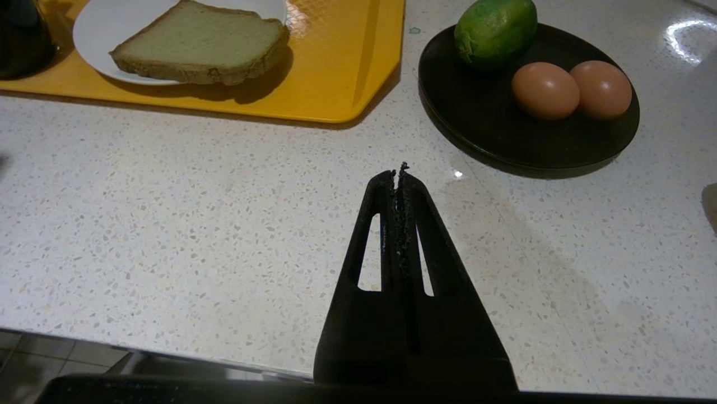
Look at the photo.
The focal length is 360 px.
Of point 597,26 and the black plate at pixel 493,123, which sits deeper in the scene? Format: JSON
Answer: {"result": "point 597,26"}
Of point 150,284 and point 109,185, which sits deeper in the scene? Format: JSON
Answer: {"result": "point 109,185"}
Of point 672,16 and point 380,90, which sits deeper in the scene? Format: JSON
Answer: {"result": "point 672,16"}
